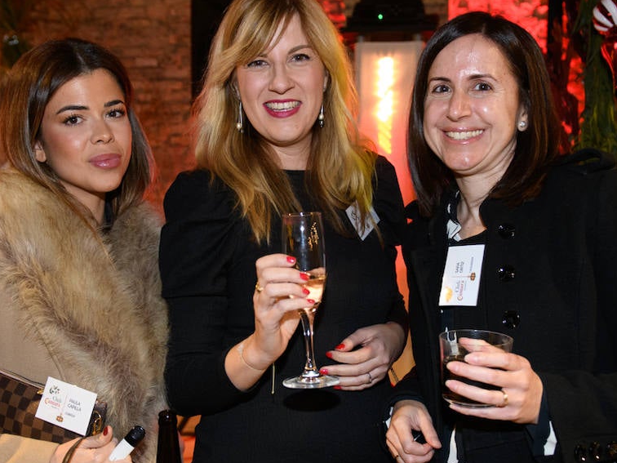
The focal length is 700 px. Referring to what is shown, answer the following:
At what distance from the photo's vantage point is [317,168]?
192 centimetres

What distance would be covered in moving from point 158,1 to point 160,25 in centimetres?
20

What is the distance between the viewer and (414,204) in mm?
1906

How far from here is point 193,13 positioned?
5.07 m

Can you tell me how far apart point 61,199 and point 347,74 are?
83 centimetres

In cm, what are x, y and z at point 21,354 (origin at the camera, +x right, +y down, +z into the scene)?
(-64, 28, 156)

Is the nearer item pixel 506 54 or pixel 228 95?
pixel 506 54

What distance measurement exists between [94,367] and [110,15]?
5006 millimetres

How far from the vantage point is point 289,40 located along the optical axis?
180cm

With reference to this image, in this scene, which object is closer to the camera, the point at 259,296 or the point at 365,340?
the point at 259,296

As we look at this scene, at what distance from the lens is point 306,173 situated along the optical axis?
6.26 ft

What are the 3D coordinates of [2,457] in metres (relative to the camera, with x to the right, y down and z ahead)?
(-0.64, 0.47, 1.44)

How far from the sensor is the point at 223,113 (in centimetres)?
189

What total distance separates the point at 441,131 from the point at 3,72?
4.14 metres

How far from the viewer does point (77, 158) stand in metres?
1.75

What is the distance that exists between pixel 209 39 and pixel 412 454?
3.76m

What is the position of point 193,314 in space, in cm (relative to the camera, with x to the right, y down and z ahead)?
(-27, 20, 164)

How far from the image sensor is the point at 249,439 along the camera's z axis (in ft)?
5.46

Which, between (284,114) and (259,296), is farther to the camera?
(284,114)

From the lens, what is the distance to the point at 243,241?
5.63 ft

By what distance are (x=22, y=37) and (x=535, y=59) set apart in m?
5.19
